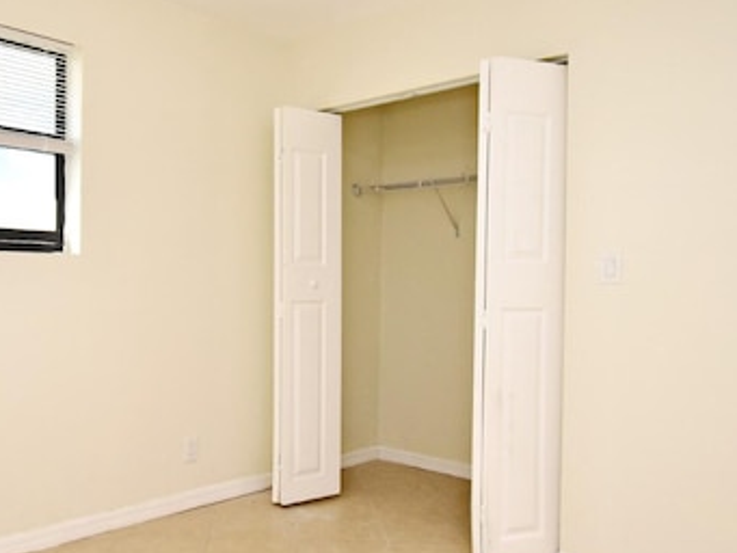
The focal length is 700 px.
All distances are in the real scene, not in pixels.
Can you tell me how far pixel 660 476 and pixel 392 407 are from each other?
83.2 inches

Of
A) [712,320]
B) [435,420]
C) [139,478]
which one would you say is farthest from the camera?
[435,420]

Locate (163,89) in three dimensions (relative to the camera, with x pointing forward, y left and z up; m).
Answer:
(3.36, 1.01, 0.92)

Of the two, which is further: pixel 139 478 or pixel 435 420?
pixel 435 420

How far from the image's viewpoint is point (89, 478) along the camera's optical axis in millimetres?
3003

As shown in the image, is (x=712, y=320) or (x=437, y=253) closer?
(x=712, y=320)

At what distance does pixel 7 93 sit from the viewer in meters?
2.82

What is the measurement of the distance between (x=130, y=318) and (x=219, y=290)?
567 mm

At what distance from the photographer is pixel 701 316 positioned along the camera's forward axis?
271 centimetres

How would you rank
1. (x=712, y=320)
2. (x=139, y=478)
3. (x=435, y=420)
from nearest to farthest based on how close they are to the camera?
1. (x=712, y=320)
2. (x=139, y=478)
3. (x=435, y=420)

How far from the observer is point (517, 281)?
2957mm

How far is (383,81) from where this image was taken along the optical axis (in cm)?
363

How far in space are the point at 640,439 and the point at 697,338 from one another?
432 millimetres

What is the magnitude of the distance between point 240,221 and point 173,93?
2.46 ft

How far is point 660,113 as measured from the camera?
111 inches

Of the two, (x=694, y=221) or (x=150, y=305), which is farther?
(x=150, y=305)

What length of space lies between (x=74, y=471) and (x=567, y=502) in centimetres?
210

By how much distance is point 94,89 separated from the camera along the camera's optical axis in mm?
3062

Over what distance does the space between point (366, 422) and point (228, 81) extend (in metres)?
2.31

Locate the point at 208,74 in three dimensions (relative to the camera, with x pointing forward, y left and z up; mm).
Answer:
(3590, 836, 1045)

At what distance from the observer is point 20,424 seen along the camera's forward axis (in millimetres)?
2756

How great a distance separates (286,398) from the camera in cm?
358

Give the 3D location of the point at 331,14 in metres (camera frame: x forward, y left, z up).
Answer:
(3.68, 0.21, 1.35)
